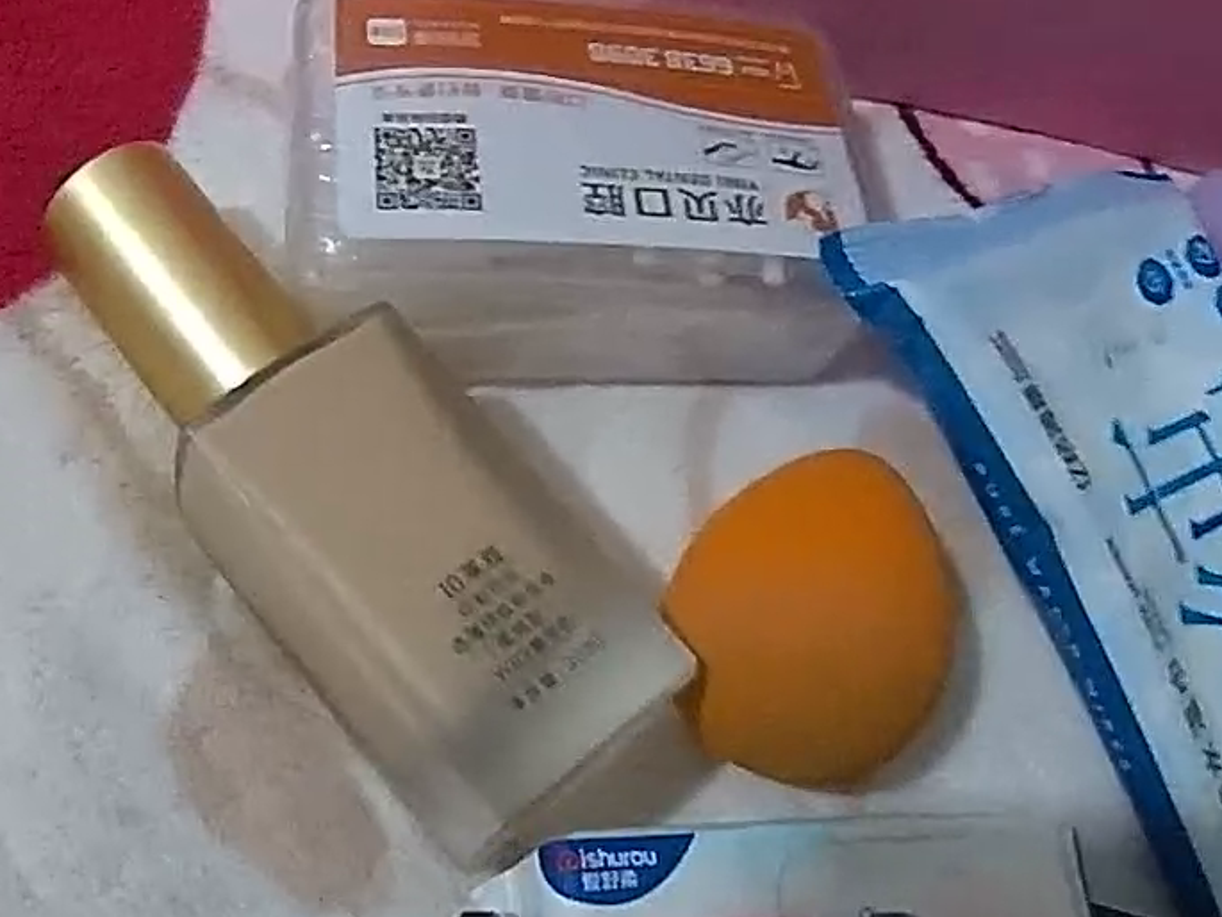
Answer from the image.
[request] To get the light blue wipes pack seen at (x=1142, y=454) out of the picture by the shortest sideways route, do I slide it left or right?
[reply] right
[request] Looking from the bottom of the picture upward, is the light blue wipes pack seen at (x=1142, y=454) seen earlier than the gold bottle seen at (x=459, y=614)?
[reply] no
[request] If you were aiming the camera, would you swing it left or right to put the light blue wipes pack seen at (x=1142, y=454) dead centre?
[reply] right
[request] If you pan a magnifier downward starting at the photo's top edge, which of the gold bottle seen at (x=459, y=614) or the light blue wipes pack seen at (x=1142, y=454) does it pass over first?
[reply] the light blue wipes pack
